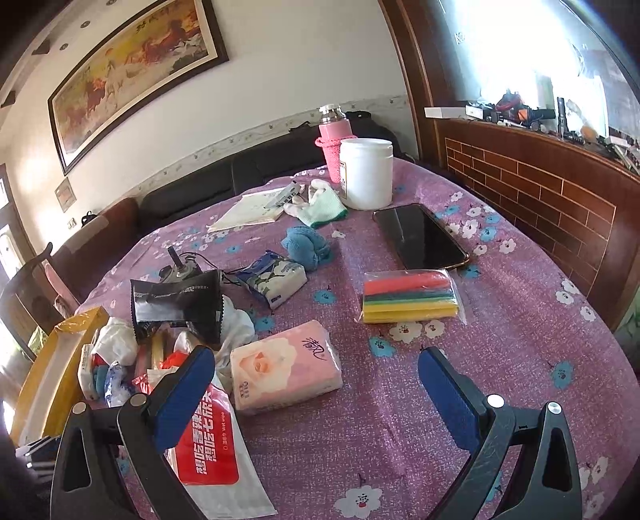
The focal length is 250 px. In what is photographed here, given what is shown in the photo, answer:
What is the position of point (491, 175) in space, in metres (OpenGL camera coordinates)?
(0.692, 0.398, -0.729)

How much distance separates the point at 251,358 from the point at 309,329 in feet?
0.162

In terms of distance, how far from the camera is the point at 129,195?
1.547m

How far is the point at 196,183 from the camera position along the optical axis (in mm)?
1436

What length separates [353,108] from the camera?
4.607 feet

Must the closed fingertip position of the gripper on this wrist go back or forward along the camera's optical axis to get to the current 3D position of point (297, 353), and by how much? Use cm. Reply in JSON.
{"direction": "forward", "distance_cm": 3.9}

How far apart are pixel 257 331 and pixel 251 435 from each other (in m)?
0.105

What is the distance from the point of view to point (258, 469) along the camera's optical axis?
0.121 meters

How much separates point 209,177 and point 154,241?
3.251ft

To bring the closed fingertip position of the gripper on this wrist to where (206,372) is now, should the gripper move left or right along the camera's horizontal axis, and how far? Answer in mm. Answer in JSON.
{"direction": "left", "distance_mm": 52}

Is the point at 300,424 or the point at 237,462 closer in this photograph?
the point at 237,462

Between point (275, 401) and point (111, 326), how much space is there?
0.229m

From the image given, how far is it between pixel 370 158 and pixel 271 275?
22.1 centimetres

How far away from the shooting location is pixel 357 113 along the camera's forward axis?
1.361 metres

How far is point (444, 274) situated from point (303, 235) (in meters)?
0.154

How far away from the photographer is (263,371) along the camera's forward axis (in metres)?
0.161

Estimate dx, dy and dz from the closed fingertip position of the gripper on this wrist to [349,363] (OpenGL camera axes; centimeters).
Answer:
(2.4, -2.9, -4.8)

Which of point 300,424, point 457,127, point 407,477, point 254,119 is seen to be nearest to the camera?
point 407,477

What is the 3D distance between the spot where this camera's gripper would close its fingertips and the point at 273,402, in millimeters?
60

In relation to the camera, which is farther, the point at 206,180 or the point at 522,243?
the point at 206,180

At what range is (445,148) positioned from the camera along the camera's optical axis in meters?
1.083

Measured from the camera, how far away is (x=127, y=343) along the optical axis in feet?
0.676

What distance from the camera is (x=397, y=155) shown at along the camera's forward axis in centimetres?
135.6

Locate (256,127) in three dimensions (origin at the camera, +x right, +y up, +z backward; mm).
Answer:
(-411, 1029, -1437)

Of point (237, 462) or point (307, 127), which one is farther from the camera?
point (307, 127)

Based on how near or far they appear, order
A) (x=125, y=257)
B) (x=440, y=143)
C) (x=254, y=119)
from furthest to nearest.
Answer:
(x=254, y=119) > (x=440, y=143) > (x=125, y=257)

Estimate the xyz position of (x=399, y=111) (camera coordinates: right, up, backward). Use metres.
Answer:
(0.603, 1.194, -1.415)
